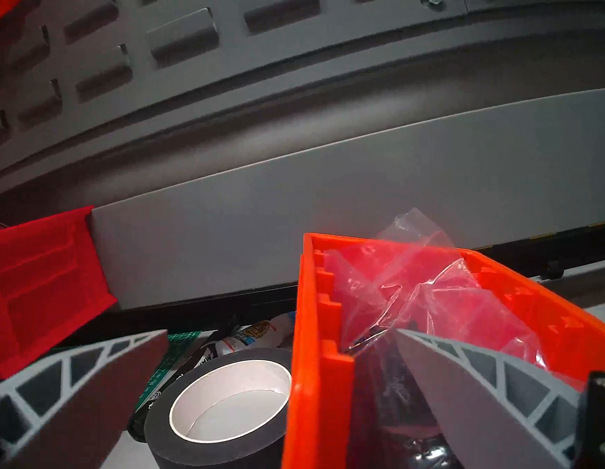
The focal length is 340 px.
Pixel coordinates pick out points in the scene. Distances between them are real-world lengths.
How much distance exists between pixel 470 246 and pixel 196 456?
20.0cm

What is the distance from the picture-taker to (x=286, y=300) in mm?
340

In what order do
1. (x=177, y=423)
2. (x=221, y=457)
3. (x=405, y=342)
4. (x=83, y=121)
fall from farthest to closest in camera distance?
(x=83, y=121), (x=177, y=423), (x=221, y=457), (x=405, y=342)

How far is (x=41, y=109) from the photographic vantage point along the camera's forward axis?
254mm

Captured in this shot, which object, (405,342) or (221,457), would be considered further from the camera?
(221,457)

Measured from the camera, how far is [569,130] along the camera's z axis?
185 mm

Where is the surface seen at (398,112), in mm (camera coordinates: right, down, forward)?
(75, -95, 260)

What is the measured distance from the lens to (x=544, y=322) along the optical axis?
4.58 inches

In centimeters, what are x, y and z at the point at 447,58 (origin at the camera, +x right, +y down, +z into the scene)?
(10.9, -13.2, 24.2)

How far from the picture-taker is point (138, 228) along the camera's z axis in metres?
0.235

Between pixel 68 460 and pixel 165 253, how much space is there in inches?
7.50

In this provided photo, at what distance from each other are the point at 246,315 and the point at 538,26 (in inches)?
14.05

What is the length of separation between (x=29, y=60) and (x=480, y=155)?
36.4 cm

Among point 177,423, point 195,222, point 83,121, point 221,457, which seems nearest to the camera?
point 221,457

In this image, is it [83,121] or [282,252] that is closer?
[282,252]

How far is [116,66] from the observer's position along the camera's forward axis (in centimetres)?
23.9

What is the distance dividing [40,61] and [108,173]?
115 mm

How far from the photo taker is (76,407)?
61 millimetres

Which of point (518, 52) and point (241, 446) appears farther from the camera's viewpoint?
point (518, 52)

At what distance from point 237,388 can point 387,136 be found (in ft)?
0.637

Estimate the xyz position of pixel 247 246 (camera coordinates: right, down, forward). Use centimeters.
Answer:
(-3.8, 0.8, 22.9)

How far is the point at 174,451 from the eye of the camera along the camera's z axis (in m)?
0.159

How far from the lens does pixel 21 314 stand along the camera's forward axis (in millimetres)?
175
